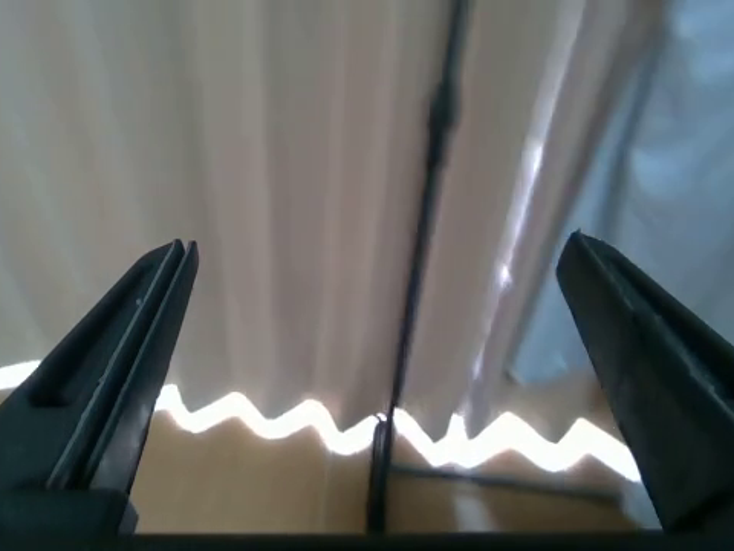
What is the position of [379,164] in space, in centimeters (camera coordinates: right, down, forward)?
(1.9, -17.2, 78.8)

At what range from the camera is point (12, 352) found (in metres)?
1.155

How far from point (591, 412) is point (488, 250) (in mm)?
489

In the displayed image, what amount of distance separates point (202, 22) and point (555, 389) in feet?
3.038

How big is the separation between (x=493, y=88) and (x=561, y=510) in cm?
86.1

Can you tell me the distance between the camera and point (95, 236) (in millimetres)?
916

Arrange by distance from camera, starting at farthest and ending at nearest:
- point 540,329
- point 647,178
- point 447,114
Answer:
point 540,329 → point 647,178 → point 447,114

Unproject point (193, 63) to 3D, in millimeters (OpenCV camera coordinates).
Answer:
(-256, -313, 731)

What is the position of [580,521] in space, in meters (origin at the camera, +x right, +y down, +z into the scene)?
(0.439, 0.507, 1.060)

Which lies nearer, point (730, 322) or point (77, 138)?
point (730, 322)

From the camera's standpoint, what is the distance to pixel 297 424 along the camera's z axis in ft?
3.952

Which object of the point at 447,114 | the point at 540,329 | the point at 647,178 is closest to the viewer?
the point at 447,114

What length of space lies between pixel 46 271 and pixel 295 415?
24.67 inches

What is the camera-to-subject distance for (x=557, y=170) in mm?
749

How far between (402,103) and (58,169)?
0.587 m

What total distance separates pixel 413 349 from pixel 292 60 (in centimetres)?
61.1

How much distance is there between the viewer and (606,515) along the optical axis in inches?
41.95

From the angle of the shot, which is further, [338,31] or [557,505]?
[557,505]

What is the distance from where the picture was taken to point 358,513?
3.461 ft

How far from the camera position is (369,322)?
98.7 centimetres

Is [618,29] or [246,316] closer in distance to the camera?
[618,29]

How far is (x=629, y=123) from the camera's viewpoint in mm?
692

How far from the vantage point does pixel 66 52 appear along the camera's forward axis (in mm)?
706
